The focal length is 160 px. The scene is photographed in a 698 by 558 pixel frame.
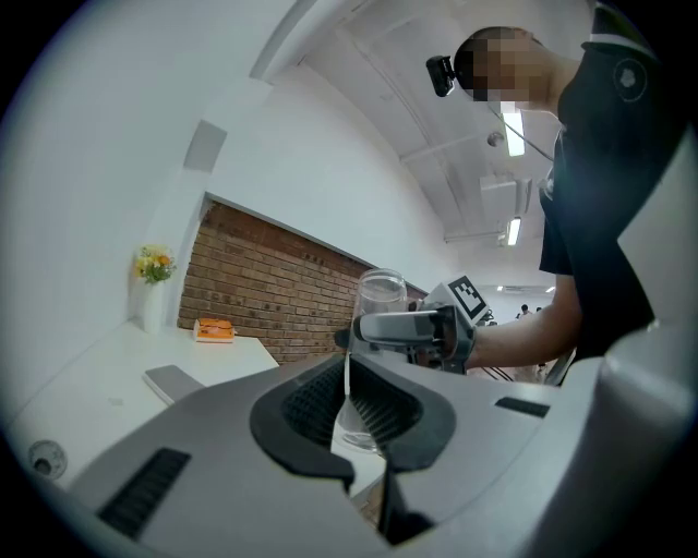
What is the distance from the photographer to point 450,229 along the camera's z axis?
10.767 ft

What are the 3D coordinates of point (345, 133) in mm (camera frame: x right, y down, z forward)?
(-33, -1299, 1206)

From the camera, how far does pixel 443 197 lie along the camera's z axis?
2458 millimetres

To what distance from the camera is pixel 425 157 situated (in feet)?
5.949

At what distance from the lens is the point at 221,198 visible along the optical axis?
66.9 cm

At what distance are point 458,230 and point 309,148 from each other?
356.0cm

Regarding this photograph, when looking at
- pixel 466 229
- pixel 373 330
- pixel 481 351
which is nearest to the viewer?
pixel 373 330

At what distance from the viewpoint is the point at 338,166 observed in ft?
3.838

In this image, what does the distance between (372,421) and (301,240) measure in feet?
3.818

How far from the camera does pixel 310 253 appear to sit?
3.877ft

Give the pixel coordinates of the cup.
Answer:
(382, 301)

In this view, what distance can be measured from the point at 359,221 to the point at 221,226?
39.62 inches

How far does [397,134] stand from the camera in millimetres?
1585

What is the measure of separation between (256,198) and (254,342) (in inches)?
29.48

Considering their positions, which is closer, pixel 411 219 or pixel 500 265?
pixel 411 219

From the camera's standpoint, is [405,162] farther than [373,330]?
Yes

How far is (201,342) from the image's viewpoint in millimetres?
477

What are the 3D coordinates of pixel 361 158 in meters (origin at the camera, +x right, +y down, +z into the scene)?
(0.120, -1.125, 1.358)
